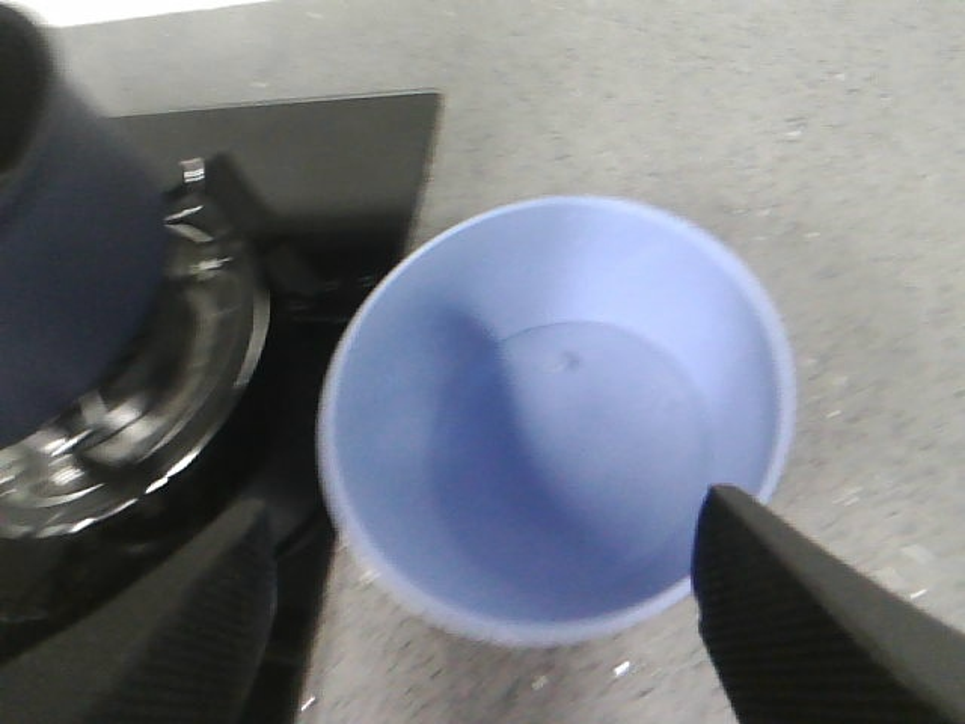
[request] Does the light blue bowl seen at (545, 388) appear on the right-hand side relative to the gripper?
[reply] Yes
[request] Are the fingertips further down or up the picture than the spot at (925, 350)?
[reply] Down
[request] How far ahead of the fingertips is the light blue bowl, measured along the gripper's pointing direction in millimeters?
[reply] Approx. 176 millimetres
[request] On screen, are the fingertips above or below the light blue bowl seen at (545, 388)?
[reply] Below
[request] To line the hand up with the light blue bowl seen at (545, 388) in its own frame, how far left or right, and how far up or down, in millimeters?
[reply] Right: 25 millimetres, down: 50 millimetres
